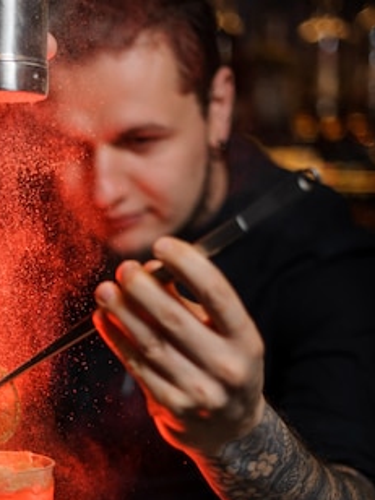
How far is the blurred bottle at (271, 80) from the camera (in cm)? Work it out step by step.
Endpoints: (252, 0), (267, 143)
Real size ≈ 38.4 cm
Size in pixels = √((267 - 252)² + (143 - 0)²) = 144 px
Focal length ≈ 1290 px
Depth = focal length × real size / size in pixels = 1290 × 38.4 / 144 = 344.0 cm
